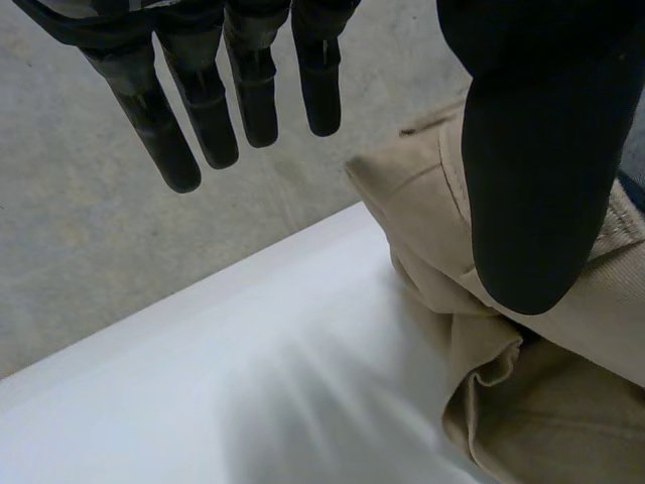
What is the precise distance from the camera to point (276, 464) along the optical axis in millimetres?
209

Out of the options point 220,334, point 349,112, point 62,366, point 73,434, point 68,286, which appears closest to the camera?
point 73,434

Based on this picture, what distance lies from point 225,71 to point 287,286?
381mm

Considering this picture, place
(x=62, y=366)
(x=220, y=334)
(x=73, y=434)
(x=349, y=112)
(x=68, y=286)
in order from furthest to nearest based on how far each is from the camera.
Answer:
1. (x=349, y=112)
2. (x=68, y=286)
3. (x=62, y=366)
4. (x=220, y=334)
5. (x=73, y=434)

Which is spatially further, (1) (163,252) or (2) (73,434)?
(1) (163,252)

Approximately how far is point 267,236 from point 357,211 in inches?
6.27

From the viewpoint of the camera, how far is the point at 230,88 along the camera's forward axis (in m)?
0.625

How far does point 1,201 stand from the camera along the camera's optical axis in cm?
54.5

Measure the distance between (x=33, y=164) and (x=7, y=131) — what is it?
0.167ft

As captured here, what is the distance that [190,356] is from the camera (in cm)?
37.3

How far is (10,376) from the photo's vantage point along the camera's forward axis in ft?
1.828

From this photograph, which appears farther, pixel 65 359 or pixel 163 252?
pixel 163 252

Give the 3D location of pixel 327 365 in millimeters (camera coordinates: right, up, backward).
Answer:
(2, -83, -272)

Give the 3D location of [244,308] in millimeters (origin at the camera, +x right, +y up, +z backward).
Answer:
(-87, -69, -438)

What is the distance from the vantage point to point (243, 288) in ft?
1.656

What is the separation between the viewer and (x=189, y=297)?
1.869ft

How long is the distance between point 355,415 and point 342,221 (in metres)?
0.439

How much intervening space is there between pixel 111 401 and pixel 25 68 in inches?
18.66

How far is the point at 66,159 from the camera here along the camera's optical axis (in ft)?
1.847

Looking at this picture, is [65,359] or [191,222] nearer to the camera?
[65,359]

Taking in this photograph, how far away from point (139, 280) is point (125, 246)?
0.058 meters

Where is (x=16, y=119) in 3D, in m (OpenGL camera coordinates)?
(-0.420, 0.172, -0.537)

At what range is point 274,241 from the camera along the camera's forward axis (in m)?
0.687
